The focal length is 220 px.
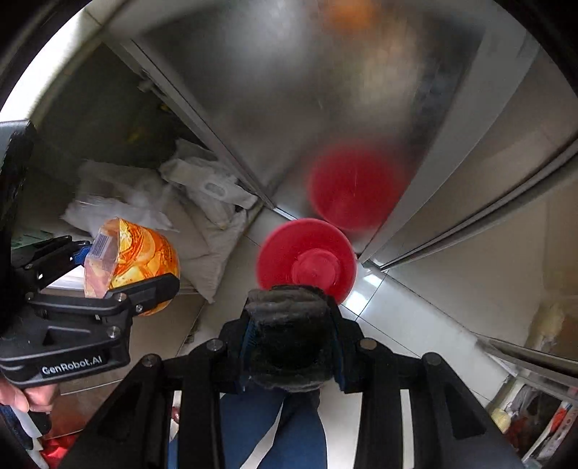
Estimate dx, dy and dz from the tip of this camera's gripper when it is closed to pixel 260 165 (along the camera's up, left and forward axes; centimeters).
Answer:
(17.1, 5.1, 21.6)

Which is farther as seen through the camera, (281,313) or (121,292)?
(121,292)

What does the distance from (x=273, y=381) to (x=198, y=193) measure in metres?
0.503

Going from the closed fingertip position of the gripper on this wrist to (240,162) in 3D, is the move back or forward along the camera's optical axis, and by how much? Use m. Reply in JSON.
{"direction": "forward", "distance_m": 0.264}

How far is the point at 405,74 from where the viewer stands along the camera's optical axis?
0.202 feet

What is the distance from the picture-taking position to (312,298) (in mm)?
109

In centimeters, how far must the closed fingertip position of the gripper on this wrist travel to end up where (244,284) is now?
61.6

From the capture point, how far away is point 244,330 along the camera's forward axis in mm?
85

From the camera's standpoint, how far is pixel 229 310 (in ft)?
2.338

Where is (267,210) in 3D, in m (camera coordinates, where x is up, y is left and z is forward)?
(0.114, 0.073, 0.710)

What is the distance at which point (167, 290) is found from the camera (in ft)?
0.536

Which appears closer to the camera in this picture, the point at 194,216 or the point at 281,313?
the point at 281,313

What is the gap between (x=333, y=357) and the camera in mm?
83

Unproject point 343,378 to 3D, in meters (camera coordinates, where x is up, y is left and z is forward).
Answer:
(-0.045, -0.018, 0.062)

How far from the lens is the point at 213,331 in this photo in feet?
2.352

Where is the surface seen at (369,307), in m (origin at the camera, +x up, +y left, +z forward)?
(-0.201, -0.258, 0.661)

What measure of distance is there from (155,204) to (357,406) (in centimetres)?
84.7

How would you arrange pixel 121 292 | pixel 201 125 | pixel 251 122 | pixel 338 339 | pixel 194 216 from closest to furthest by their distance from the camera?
pixel 338 339, pixel 121 292, pixel 251 122, pixel 201 125, pixel 194 216

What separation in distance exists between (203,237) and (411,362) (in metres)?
0.595

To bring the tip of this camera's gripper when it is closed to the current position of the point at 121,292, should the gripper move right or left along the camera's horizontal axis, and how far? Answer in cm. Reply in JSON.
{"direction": "left", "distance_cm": 12.5}

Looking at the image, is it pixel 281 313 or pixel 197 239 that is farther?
pixel 197 239

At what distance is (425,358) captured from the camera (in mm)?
59

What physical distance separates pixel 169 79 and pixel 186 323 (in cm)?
67.8

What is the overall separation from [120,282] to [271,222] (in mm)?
599

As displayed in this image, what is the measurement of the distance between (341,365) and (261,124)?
217 millimetres

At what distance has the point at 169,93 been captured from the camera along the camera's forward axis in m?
0.198

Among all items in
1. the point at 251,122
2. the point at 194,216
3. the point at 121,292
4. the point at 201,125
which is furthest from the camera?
the point at 194,216
